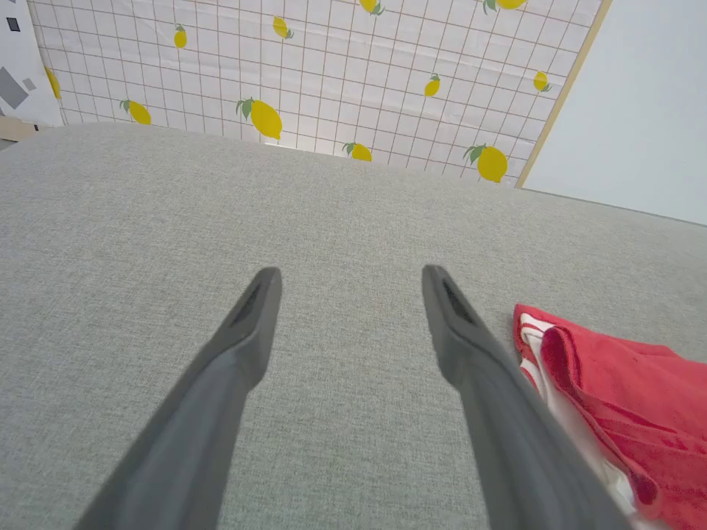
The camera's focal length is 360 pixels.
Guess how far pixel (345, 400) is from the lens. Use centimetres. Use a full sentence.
The range from the camera to pixel (345, 400) is 18.9 cm.
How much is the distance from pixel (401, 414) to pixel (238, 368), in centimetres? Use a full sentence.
The distance separating pixel (401, 414) and pixel (238, 368) is roughly 13.4 cm.
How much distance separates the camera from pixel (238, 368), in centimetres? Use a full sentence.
From the lens, pixel (238, 368) is about 7.6 cm away.
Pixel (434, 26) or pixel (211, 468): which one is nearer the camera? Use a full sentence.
Of pixel (434, 26) and pixel (211, 468), nearest the camera position is pixel (211, 468).
